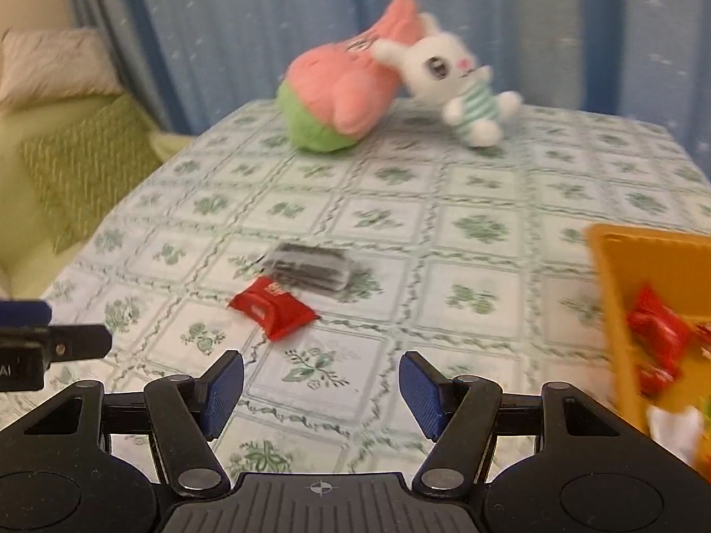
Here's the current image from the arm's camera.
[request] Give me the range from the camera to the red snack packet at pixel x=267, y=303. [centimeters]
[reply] approx. 31.1 centimeters
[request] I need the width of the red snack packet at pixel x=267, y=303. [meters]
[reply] approx. 0.034 meters
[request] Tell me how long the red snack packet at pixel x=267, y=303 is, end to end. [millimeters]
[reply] approx. 49 millimeters
